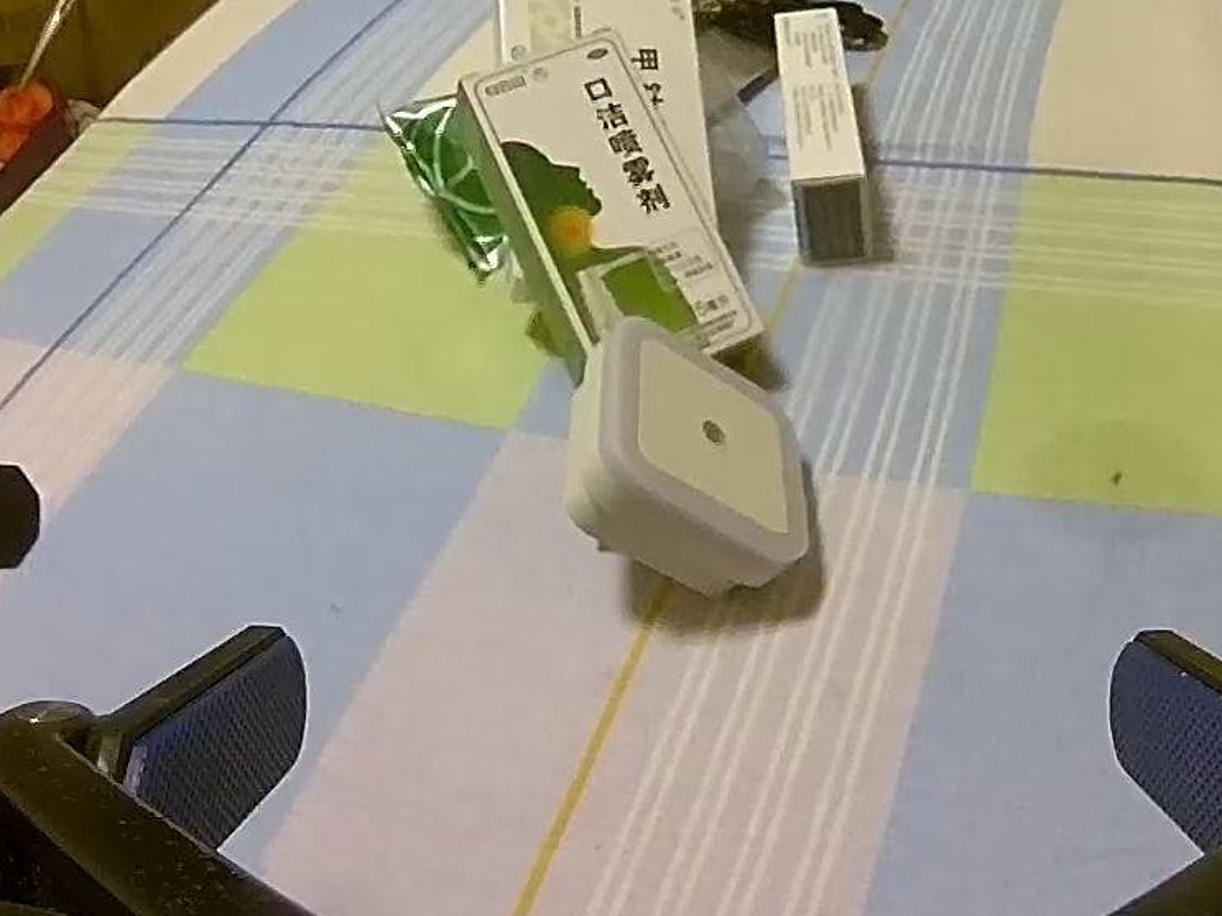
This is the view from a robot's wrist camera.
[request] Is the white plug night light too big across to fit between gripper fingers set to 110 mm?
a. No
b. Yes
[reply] a. No
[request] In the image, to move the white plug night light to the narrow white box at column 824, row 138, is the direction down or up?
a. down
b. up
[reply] b. up
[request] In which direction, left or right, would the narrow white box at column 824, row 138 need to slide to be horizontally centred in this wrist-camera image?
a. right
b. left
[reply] b. left
